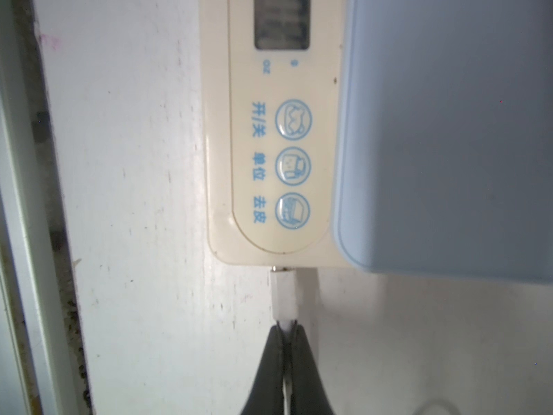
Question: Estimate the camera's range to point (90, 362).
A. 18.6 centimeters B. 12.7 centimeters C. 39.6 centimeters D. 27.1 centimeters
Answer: B. 12.7 centimeters

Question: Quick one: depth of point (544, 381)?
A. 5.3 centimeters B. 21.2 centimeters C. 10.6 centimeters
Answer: C. 10.6 centimeters

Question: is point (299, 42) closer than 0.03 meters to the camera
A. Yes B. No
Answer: B. No

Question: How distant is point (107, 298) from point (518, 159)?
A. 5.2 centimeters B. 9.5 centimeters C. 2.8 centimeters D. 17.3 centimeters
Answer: D. 17.3 centimeters

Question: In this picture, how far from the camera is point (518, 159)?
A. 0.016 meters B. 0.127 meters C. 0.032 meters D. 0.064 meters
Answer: D. 0.064 meters

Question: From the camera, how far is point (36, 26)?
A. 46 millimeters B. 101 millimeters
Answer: B. 101 millimeters

